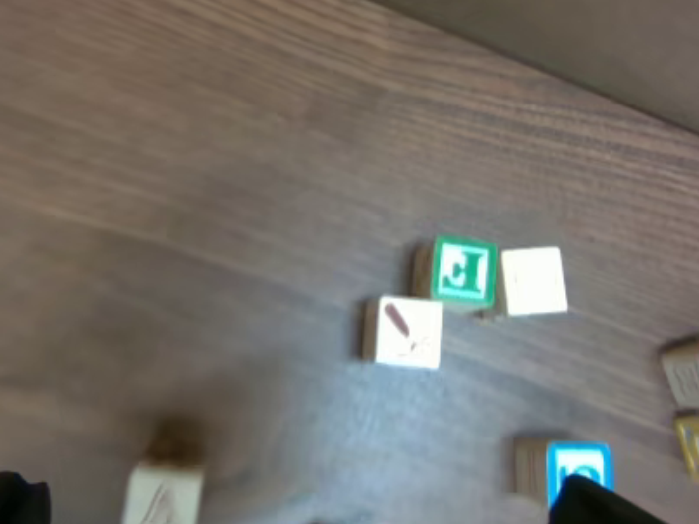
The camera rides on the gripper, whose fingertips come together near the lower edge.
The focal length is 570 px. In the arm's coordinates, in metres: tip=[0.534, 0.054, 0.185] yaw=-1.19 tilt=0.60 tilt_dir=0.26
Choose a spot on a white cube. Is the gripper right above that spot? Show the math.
White cube: pixel (403, 332)
Going straight down, the gripper lands at: (245, 427)
Gap right in the picture: about 0.070 m
Gap up in the picture: about 0.045 m
Picture right, in the arm's axes = (cos(yaw), sin(yaw)) = (cos(-1.19), sin(-1.19)) = (0.372, -0.928)
Picture up, in the arm's axes = (-sin(yaw), cos(yaw)) = (0.928, 0.372)
Move = gap right * picture right + gap up * picture up = 0.070 * (0.372, -0.928) + 0.045 * (0.928, 0.372) = (0.068, -0.048) m
New position = tip + move = (0.534, 0.054) + (0.068, -0.048) = (0.602, 0.006) m
Distance to move = sqrt(0.068^2 + (-0.048)^2) = 0.083 m
Lined up (within 0.02 m)? 0.083 >= 0.02, so no
